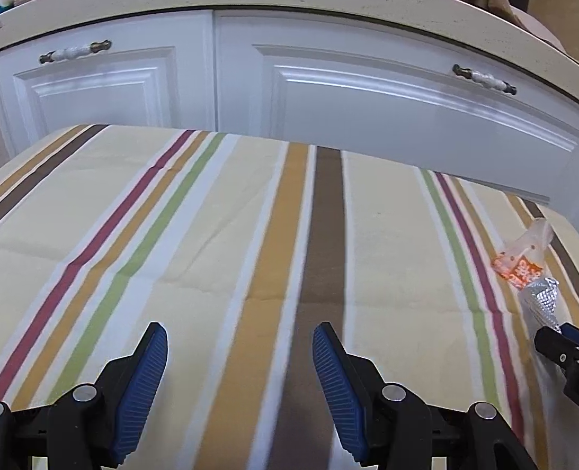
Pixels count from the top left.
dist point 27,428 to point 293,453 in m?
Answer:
0.120
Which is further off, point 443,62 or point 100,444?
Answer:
point 443,62
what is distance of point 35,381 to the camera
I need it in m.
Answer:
0.131
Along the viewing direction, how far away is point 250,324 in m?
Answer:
0.187
